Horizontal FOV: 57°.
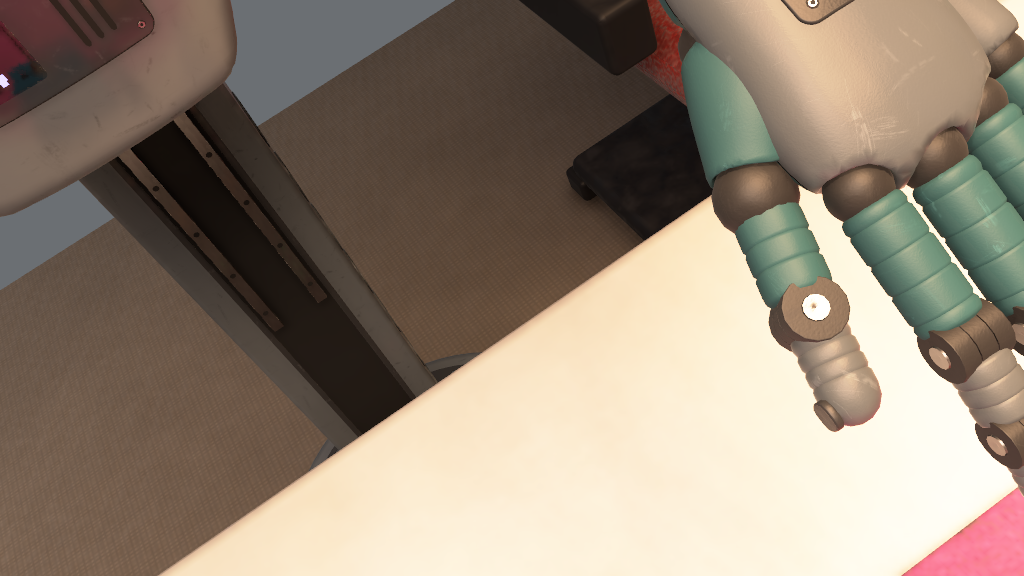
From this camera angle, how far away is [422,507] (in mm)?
557

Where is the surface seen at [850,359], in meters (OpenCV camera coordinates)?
(0.083, 0.017, 0.231)

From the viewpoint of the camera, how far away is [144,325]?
6.121 feet

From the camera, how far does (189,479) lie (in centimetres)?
160.0

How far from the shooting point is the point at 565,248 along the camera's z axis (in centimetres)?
164.9

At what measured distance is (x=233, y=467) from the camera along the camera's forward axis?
158.6 centimetres

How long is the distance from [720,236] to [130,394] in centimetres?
145.0

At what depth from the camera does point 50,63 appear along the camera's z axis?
0.508 meters

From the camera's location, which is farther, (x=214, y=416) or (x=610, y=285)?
(x=214, y=416)

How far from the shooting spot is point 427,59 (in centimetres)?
210.3

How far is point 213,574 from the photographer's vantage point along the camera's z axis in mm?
574

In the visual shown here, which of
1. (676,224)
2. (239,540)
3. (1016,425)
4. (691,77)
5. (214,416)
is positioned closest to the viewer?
(1016,425)

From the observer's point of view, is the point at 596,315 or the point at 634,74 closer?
the point at 596,315

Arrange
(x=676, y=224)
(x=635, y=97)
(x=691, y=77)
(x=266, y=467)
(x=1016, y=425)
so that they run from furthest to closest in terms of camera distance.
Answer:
(x=635, y=97) → (x=266, y=467) → (x=676, y=224) → (x=691, y=77) → (x=1016, y=425)

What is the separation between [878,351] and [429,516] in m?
0.272

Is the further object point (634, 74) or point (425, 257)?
point (634, 74)

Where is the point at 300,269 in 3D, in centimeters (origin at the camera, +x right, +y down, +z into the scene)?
(-20.0, -1.7, 89.4)

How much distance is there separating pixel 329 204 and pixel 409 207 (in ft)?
0.616

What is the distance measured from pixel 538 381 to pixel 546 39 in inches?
60.90

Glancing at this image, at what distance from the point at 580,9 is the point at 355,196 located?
102.8 centimetres

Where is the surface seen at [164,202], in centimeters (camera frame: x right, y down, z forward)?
(-28.7, -7.1, 78.0)

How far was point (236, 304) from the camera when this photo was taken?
888 mm

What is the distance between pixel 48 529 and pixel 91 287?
1.826 feet
